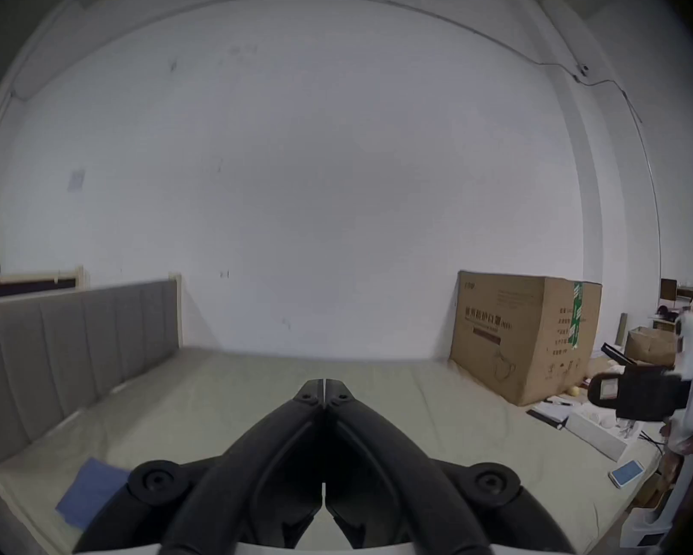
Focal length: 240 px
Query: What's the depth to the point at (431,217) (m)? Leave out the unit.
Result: 1.253
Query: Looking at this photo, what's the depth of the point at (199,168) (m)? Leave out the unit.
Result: 1.074
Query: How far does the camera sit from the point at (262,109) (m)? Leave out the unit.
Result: 1.099
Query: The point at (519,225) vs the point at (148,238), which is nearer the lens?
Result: point at (148,238)
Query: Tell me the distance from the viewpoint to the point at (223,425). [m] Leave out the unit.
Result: 0.543
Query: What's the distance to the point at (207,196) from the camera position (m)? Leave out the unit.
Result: 1.092
